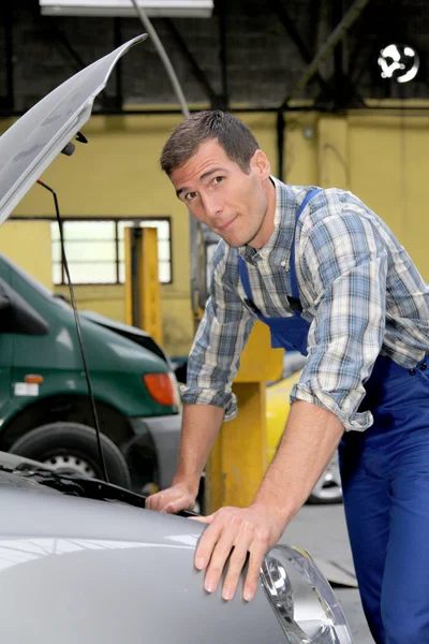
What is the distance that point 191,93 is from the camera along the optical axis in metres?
13.6

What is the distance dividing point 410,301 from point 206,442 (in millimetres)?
617

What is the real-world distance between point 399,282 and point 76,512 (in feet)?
3.17

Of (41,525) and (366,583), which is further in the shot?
(366,583)

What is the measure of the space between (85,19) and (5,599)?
13311mm

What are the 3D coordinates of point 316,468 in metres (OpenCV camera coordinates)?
(0.19, 0.27, 1.55)

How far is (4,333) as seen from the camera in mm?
4941

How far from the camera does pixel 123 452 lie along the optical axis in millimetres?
5066

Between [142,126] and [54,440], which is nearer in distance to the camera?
[54,440]

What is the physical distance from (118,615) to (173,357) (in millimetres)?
11920

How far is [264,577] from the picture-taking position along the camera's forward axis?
139 cm

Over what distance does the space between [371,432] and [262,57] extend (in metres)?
12.5

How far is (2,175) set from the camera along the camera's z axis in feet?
4.67

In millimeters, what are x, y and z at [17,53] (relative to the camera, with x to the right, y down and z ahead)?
(-3058, -4174, 13273)

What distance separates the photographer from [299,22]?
13.7 meters

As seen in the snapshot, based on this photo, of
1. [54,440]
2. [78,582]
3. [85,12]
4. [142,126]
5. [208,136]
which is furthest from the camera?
[142,126]

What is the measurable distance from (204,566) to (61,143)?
2.43ft

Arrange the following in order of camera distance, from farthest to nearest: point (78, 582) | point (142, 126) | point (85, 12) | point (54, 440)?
point (142, 126) → point (85, 12) → point (54, 440) → point (78, 582)

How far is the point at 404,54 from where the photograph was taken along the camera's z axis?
13.9 m

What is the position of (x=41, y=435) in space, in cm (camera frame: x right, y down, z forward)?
(-101, 66, 499)

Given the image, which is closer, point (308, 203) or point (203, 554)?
point (203, 554)

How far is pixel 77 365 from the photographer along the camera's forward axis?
5.00 metres

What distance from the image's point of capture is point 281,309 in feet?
6.93
